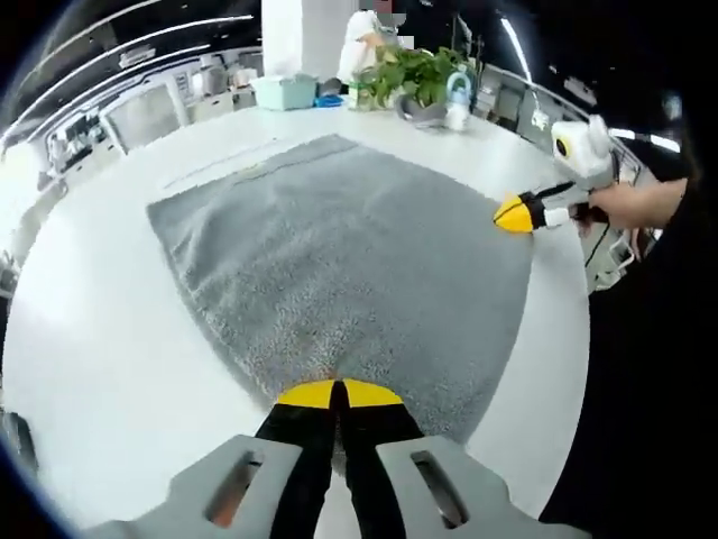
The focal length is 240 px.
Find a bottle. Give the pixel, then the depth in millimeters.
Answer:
(457, 96), 527 millimeters

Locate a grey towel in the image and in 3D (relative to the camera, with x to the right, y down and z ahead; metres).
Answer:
(348, 247), at (0.001, -0.021, 0.197)

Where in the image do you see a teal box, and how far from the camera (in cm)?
[283, 90], 58.0 cm

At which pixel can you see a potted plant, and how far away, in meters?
(410, 73), 0.512 meters

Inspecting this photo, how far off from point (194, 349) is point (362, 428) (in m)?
0.12

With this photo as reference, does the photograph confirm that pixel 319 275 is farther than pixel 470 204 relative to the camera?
No

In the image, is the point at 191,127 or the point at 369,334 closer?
the point at 369,334

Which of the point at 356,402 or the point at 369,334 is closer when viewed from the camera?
the point at 356,402

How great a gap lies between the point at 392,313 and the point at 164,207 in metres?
0.30

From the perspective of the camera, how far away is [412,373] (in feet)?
0.42

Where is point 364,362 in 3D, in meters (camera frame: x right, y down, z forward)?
(0.010, 0.053, 0.132)

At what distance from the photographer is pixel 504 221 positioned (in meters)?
0.24

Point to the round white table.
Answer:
(101,337)

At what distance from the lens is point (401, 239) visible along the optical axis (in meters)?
0.21

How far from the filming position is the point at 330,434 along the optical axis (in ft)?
0.22

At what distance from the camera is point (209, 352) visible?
12.5cm

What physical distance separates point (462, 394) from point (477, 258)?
132 mm

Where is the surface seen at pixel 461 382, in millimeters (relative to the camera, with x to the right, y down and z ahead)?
(71, 69, 125)

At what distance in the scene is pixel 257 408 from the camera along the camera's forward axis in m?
0.11

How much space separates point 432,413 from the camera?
11.2 centimetres

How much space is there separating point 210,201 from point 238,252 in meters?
0.12

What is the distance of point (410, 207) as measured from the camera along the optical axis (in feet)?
0.82
